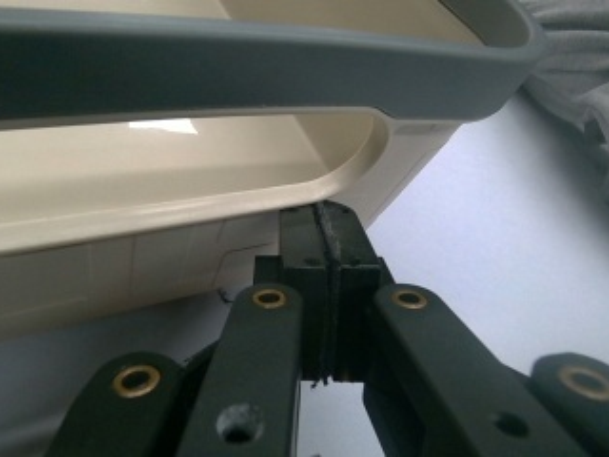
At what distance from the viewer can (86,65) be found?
5.1 centimetres

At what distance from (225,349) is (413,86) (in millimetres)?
60

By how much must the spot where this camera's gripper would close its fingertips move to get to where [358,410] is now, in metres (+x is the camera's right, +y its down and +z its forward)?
(0.016, 0.053, 0.015)

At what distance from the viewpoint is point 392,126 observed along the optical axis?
0.091 meters

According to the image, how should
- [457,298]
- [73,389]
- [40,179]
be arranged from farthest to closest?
[457,298]
[40,179]
[73,389]

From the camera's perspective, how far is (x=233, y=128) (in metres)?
0.188

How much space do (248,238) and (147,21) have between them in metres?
0.057

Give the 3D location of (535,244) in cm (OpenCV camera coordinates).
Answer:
(11.3, 0.8, 21.1)

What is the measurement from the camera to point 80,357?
11.5 centimetres

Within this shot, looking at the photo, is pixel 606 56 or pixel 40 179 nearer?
pixel 40 179

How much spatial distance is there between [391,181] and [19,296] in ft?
0.326

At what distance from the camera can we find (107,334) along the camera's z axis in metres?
0.113

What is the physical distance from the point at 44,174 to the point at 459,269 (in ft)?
0.558

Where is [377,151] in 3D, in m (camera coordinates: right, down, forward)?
(0.017, -0.018, 0.099)

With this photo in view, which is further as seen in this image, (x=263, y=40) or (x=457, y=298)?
(x=457, y=298)

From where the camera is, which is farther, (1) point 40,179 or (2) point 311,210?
(1) point 40,179

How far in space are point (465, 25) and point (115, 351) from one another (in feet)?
0.406

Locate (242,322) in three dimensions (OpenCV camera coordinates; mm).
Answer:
(-10, 15, 67)

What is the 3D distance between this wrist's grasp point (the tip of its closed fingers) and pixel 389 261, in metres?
0.067

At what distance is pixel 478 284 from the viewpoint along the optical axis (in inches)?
7.09

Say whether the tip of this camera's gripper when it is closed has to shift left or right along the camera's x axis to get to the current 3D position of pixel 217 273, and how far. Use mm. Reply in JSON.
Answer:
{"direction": "left", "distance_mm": 25}

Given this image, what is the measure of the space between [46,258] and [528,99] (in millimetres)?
340

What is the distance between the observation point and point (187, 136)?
17.8 cm

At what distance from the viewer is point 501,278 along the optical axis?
0.615 feet

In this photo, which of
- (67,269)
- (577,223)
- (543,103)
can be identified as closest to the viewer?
(67,269)

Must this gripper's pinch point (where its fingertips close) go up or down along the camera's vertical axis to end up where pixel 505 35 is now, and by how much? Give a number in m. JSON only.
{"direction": "up", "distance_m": 0.047}

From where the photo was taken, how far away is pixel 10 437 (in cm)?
9.8
